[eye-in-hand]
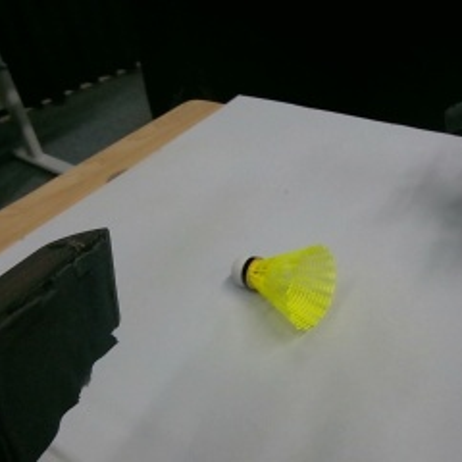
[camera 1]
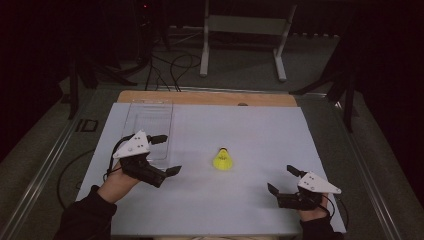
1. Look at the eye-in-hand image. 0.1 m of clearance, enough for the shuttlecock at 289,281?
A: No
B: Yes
B
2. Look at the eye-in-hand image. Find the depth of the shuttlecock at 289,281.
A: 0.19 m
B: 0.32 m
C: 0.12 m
B
